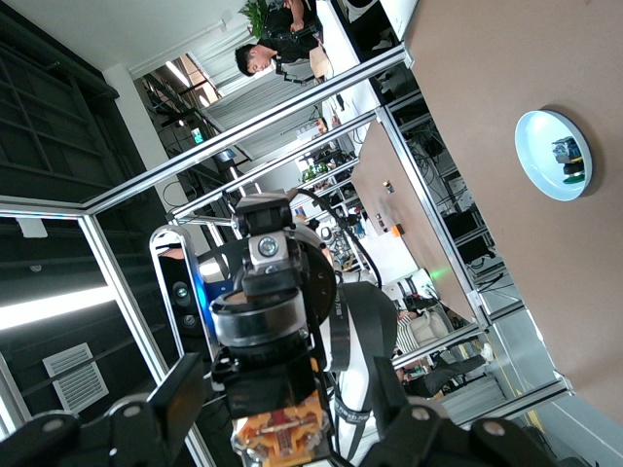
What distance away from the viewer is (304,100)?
46.42 inches

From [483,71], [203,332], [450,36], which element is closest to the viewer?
[203,332]

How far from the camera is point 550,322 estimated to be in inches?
41.47

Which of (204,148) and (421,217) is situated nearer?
(204,148)

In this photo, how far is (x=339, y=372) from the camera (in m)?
0.432

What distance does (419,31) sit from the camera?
3.353 ft

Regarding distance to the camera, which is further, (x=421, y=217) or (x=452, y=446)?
(x=421, y=217)

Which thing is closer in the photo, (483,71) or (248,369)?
(248,369)

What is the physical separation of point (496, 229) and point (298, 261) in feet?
3.550

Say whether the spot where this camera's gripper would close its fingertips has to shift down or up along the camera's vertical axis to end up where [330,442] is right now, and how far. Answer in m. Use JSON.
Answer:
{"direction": "down", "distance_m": 0.024}

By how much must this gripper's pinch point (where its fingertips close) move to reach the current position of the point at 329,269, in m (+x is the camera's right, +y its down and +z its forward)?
(0.022, -0.036, 0.105)

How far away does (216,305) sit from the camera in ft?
0.459

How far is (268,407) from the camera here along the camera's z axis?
0.136 m

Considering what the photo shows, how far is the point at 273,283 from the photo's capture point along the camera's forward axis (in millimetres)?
145

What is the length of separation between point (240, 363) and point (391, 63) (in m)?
1.230

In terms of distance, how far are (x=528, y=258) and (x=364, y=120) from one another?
113.8 cm

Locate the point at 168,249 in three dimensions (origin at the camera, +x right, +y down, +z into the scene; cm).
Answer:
(-10.5, 1.1, 27.2)

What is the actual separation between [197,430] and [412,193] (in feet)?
4.599

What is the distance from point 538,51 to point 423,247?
5.357 ft

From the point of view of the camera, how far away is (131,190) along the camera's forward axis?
3.953 feet

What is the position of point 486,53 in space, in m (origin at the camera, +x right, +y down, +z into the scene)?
(0.357, -0.378, 0.776)

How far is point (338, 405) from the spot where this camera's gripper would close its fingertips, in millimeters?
332

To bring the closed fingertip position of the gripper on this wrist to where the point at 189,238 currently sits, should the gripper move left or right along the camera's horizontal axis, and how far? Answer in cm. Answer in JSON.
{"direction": "left", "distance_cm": 8.1}

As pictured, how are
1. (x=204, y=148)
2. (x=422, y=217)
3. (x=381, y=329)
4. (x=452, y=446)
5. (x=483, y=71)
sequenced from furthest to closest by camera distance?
(x=422, y=217) > (x=204, y=148) > (x=483, y=71) > (x=381, y=329) > (x=452, y=446)

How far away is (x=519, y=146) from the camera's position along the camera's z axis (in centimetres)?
77.3

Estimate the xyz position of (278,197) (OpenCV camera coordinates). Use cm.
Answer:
(-1.8, -1.9, 19.3)

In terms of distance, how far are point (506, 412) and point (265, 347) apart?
130.8 cm
